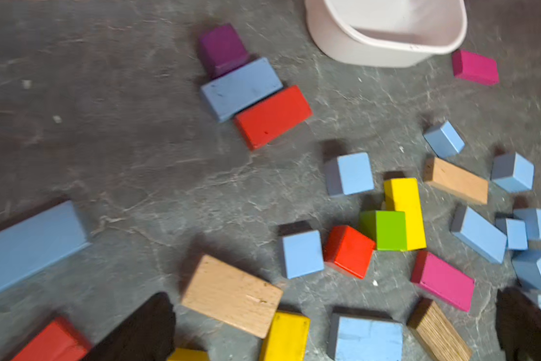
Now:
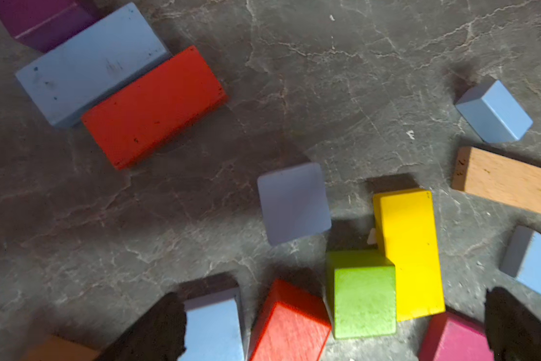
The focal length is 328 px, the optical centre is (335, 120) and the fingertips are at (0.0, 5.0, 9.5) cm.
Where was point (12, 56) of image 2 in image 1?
[187, 78]
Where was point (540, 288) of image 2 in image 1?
[472, 238]
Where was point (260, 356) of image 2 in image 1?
[340, 256]
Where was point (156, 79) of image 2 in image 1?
[277, 100]
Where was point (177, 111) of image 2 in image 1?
[288, 119]
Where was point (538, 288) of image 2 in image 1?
[470, 243]
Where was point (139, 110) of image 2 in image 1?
[268, 116]
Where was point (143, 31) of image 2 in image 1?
[271, 73]
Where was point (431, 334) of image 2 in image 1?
[419, 264]
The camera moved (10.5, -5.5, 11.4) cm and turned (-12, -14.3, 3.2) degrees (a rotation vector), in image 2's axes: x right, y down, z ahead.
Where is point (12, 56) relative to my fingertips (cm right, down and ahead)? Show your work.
Match in image 1: (187, 78)
Lens distortion: small
Without the rotation = (187, 78) rotated by (12, 14.3, -3.2) degrees = (269, 17)
Parallax in x = 269 - 12 = 257 px
Pixels from centre = 269 - 335 = -66 px
Depth = (focal length * move right - pixels from centre * move ahead) / parallax = (328 * 10.5 - (-66) * 11.4) / 257 = (3444 - (-752.4)) / 257 = 4196.4 / 257 = 16.3 cm
Right of the camera ~ -16.1 cm
Down from the camera ~ -3.0 cm
Offset = (right, down, depth) - fingertips = (-16.1, -3.0, 16.3) - (0.0, 5.0, 9.5) = (-16.1, -8.0, 6.8) cm
Between the fingers? no
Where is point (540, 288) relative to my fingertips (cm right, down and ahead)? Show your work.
Match in image 1: (472, 238)
Lens distortion: small
Without the rotation = (472, 238) rotated by (12, 14.3, -3.2) degrees = (576, 165)
Parallax in y = 165 - 288 = -123 px
Pixels from centre = 165 - 120 = 45 px
Depth = (focal length * move down - pixels from centre * move ahead) / parallax = (328 * (-5.5) - 45 * 11.4) / (-123) = (-1804 - 513) / (-123) = -2317 / (-123) = 18.8 cm
Right of the camera ~ 11.8 cm
Down from the camera ~ 9.1 cm
Offset = (right, down, depth) - fingertips = (11.8, 9.1, 18.8) - (0.0, 5.0, 9.5) = (11.8, 4.1, 9.3) cm
Between the fingers? no
